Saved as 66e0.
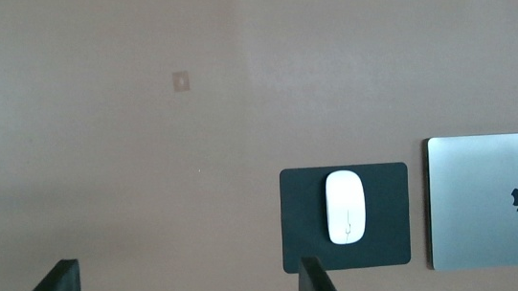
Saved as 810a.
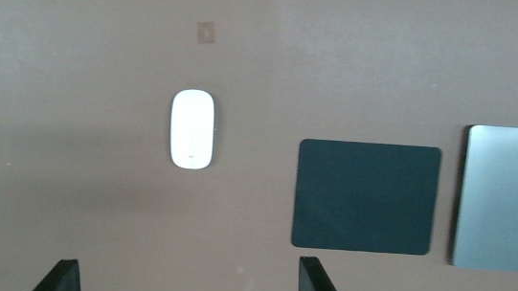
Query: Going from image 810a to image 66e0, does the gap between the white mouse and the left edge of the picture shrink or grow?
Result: Grow.
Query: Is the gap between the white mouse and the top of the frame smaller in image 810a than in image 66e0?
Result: Yes.
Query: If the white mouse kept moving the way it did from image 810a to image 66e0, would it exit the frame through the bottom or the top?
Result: The bottom.
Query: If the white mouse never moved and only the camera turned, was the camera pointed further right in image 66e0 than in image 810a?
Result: No.
